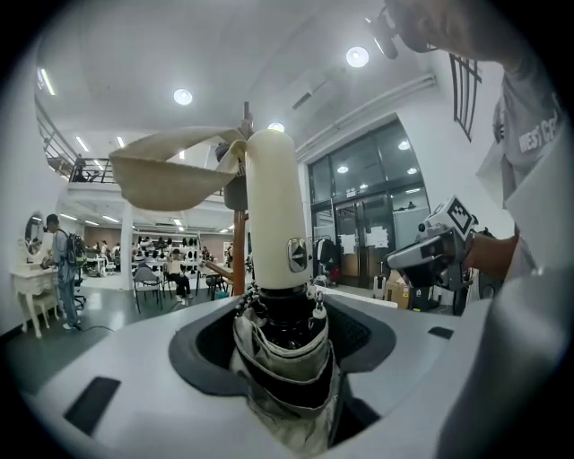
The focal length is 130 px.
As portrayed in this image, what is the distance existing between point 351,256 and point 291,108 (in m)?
4.835

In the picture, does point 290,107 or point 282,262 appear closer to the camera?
point 282,262

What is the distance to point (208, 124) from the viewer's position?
363.1 centimetres

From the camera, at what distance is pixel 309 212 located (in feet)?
15.784

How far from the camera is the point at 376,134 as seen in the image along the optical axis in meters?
2.960

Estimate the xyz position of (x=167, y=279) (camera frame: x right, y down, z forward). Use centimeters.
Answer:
(-271.3, 115.2, 248.7)

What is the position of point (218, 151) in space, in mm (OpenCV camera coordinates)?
(-157, -190, 283)

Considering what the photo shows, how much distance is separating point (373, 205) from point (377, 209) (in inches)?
5.40

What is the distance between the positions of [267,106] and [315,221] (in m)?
4.178

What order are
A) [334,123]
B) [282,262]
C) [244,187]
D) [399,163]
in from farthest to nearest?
[334,123], [399,163], [244,187], [282,262]

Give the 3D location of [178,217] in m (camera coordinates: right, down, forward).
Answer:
(-4.039, -0.498, 4.473)

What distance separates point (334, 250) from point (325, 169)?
2871 mm

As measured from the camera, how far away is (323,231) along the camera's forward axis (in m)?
4.435

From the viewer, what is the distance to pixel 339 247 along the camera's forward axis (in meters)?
3.899

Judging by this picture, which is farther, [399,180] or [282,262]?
[399,180]

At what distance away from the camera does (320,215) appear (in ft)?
15.134

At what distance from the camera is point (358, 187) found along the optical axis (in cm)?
349.7

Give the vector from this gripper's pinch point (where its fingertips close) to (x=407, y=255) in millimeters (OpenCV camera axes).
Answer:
(197, -12, 65)

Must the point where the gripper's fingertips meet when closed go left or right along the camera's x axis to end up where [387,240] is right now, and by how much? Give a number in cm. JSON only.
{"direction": "right", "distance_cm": 253.8}

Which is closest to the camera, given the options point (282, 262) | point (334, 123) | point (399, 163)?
point (282, 262)

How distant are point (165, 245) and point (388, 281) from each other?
5.444 meters

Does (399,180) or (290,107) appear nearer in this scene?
(399,180)

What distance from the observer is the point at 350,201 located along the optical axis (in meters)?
3.682

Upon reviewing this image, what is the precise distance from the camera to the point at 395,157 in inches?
103.92

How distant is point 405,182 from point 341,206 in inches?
74.59

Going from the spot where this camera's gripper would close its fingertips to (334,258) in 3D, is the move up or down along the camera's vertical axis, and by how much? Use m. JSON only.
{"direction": "down", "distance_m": 0.735}

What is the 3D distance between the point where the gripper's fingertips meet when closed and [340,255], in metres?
4.177
